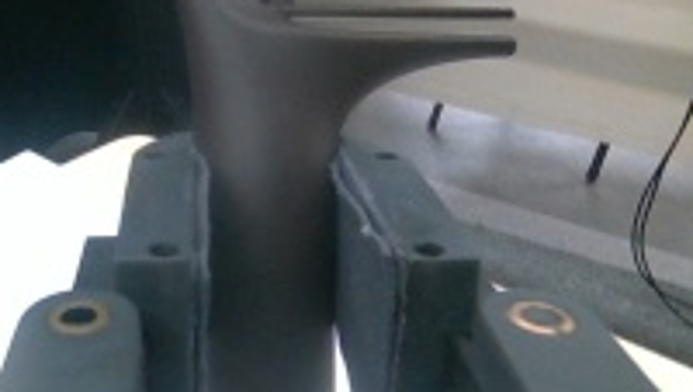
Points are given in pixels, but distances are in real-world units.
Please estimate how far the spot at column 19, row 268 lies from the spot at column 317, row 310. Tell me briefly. About 1.2 feet, straight-line.
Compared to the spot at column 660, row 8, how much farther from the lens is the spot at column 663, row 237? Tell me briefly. Close to 1.1 feet.
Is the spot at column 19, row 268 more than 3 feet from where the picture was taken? nope
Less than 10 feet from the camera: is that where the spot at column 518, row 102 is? yep
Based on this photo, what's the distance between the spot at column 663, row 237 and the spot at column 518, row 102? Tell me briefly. ~1.3 feet
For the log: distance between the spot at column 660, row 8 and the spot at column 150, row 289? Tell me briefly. 4.5 feet
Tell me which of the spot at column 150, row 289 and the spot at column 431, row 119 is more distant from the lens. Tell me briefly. I think the spot at column 431, row 119.
